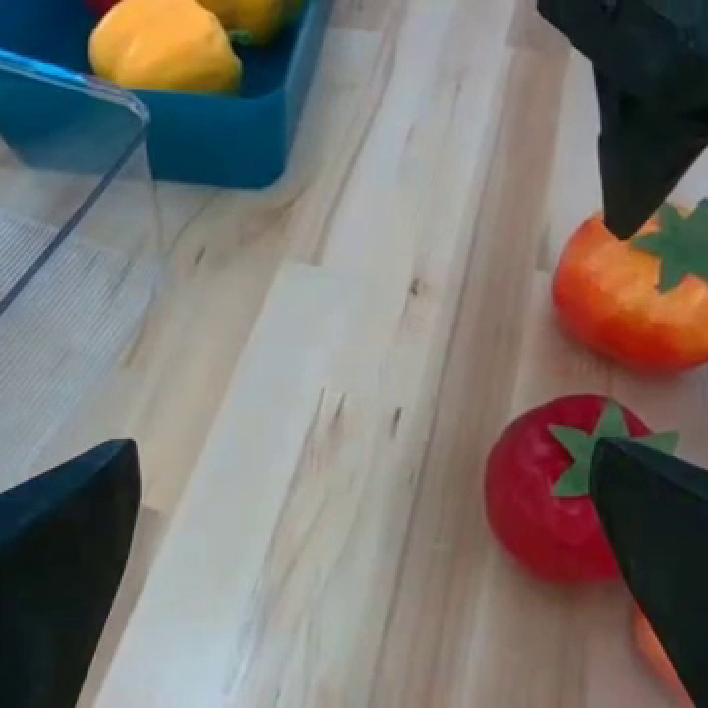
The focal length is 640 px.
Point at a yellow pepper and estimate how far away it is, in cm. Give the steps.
Pixel: (158, 42)
Edge pixels: (89, 47), (231, 47)
Size in pixels = 231 − 89 = 142 px
Actual size ≈ 7.7 cm
Depth = focal length × actual size ÷ size in pixels = 640 × 7.7 ÷ 142 = 34.7 cm
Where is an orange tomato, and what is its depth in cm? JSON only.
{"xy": [651, 292], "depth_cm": 26.1}
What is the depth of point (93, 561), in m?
0.09
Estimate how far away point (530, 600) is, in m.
0.25
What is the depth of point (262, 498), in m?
0.28
